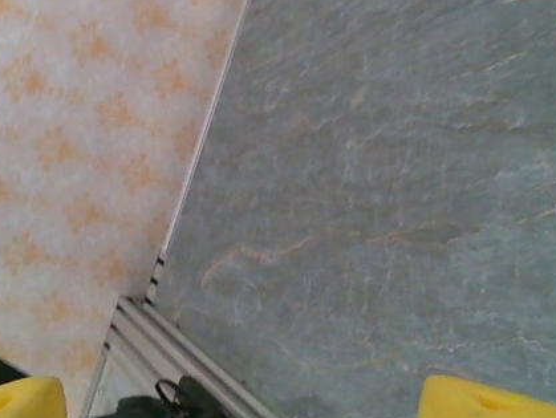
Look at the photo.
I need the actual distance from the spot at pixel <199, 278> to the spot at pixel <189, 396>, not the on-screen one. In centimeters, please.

My estimate is 13.5 cm.

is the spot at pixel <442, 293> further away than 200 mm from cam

Yep.

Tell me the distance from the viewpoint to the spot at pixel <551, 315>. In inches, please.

13.2 in, roughly.

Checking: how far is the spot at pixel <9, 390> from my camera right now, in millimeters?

80 mm.

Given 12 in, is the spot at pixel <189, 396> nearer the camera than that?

Nope.

